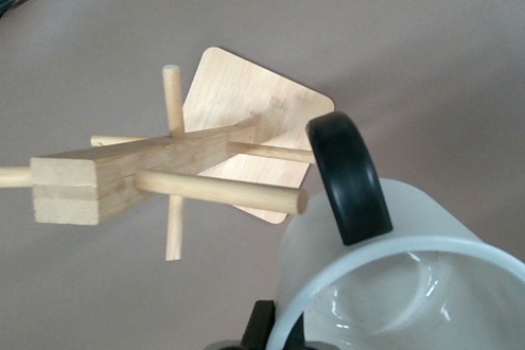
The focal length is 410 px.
How about the black handle, does it exceed 3.2 centimetres across? Answer yes or no.
=> No.
Guess the length of the black handle. Roughly is fine.
=> 4 centimetres.
What's the range from the camera to the rack? Roughly is fine.
=> 15 centimetres.
